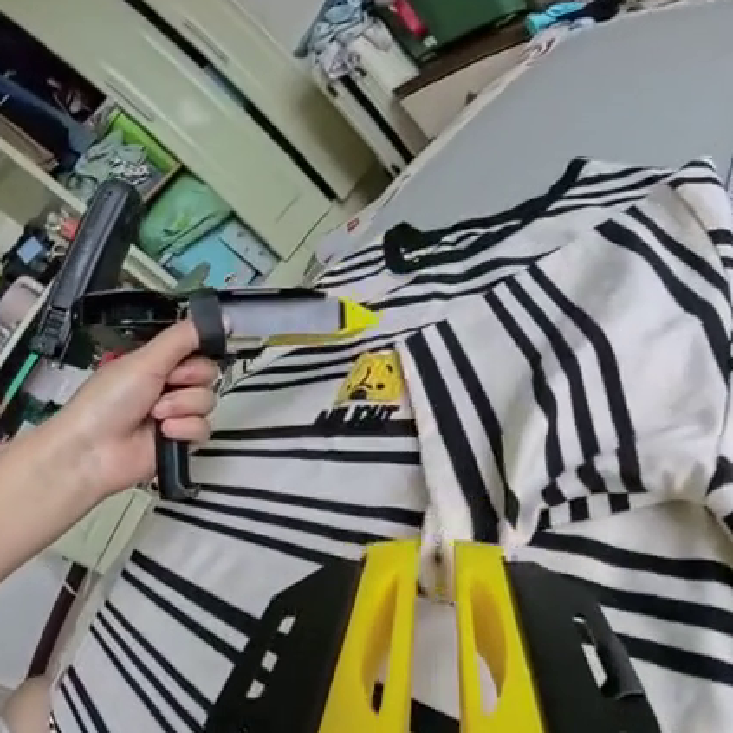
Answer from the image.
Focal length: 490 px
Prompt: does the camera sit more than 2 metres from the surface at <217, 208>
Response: yes

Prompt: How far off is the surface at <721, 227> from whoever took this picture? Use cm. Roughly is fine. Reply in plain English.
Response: From the viewpoint of this photo, the surface at <721, 227> is 28 centimetres away.

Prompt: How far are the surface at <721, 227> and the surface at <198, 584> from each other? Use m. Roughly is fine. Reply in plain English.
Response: The segment joining the surface at <721, 227> and the surface at <198, 584> has a length of 0.49 metres.

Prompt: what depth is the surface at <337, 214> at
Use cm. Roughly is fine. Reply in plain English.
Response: The surface at <337, 214> appears at a camera distance of 315 centimetres.

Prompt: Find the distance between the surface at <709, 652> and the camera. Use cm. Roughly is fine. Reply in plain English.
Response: In camera coordinates, the surface at <709, 652> has a depth of 14 centimetres.

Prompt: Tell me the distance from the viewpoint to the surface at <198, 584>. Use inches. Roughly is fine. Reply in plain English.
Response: Looking through the camera, the surface at <198, 584> is about 15 inches away.

